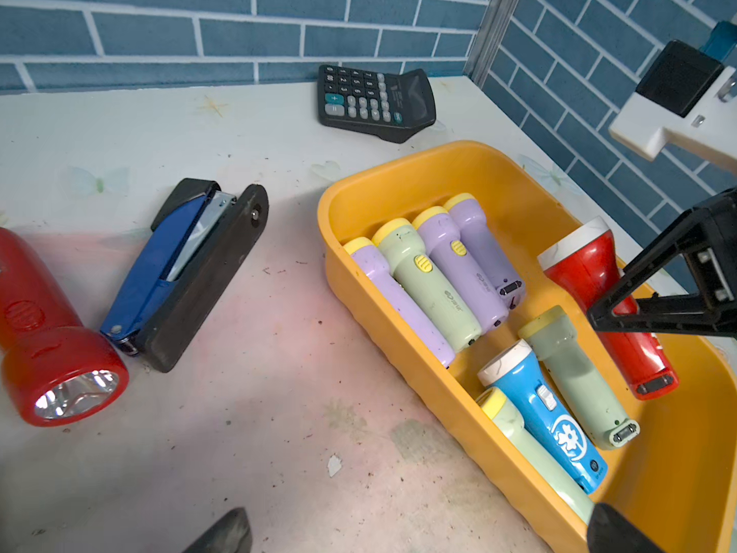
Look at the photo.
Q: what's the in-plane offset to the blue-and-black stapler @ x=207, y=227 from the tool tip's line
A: To line the gripper up with the blue-and-black stapler, it should move 6.3 in to the left and 1.0 in up.
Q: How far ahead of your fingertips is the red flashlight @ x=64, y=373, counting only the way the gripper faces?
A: For the fingertips to be even with the red flashlight @ x=64, y=373, the arm must advance 3.2 in.
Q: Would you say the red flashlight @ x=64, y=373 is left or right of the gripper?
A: With respect to the fingers, the red flashlight @ x=64, y=373 is located on the left.
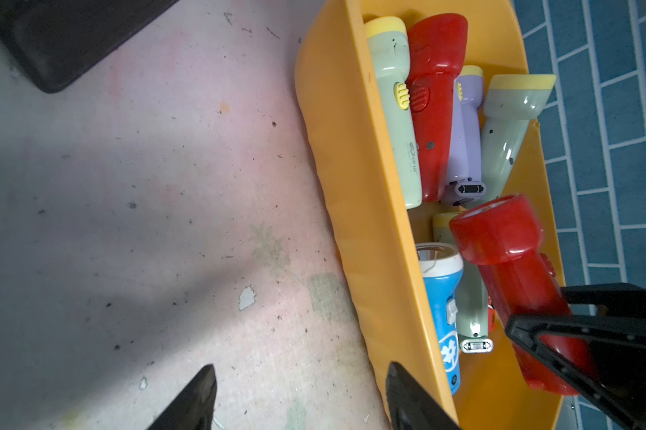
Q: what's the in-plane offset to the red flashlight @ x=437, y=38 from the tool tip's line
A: To line the gripper up with the red flashlight @ x=437, y=38, it should move 4.0 in to the right and 4.9 in up.
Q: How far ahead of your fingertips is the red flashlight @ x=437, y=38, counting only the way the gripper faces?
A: For the fingertips to be even with the red flashlight @ x=437, y=38, the arm must advance 6.2 in.
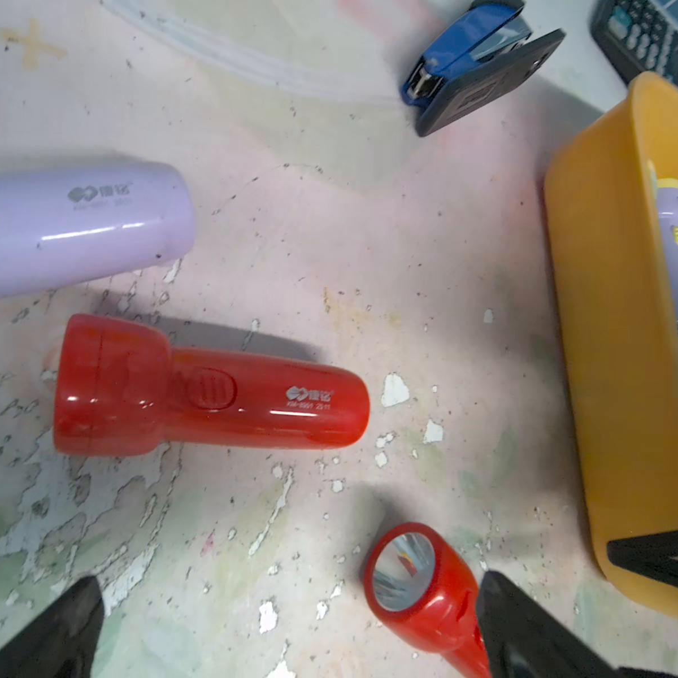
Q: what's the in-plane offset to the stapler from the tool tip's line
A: To line the gripper up with the stapler, it should move 5.1 in to the right and 5.7 in up.
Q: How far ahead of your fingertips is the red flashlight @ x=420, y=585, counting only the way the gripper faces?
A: For the fingertips to be even with the red flashlight @ x=420, y=585, the arm must advance 1.8 in.
